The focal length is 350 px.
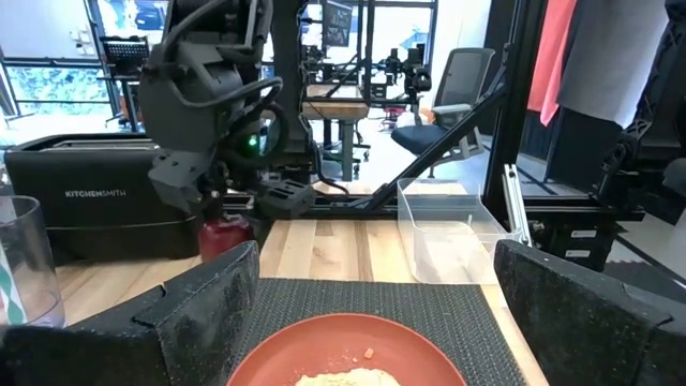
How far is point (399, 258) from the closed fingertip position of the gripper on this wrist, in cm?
41.9

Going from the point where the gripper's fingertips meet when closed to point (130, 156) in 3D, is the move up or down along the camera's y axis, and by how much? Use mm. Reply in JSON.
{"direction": "up", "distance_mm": 71}

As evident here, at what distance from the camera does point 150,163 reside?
0.446 meters

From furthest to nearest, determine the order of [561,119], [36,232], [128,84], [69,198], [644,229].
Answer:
[128,84], [561,119], [644,229], [69,198], [36,232]

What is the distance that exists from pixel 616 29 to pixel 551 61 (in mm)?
626

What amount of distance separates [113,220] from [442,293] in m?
0.446

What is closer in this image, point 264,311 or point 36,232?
point 36,232

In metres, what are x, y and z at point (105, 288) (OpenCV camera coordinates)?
(-0.307, 0.118, 0.439)

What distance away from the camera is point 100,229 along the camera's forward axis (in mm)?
464

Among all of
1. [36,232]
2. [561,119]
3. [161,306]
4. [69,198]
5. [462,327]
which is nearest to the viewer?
[161,306]

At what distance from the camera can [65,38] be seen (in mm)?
3952

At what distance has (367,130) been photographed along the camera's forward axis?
12.282 feet

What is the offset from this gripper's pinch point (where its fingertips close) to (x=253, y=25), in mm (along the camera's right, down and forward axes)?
(-87, -161, 176)

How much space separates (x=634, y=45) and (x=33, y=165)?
10.196 feet

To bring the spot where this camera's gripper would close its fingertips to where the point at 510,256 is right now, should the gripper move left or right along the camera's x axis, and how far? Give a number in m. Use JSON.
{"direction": "right", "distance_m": 0.037}

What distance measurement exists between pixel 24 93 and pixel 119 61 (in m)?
1.522

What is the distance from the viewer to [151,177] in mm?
314

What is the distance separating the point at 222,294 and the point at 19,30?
18.304ft

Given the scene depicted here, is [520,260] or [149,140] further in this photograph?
[149,140]

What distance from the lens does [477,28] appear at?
3.814m

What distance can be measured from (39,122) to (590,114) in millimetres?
5678

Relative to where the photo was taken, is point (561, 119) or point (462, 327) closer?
point (462, 327)

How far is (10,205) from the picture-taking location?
341 millimetres

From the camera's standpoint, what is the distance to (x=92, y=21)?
12.613 ft

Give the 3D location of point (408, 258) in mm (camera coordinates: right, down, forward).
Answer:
(92, 92, 512)

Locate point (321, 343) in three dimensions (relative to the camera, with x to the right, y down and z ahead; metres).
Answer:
(-0.025, 0.145, 0.342)

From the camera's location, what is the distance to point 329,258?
20.18 inches
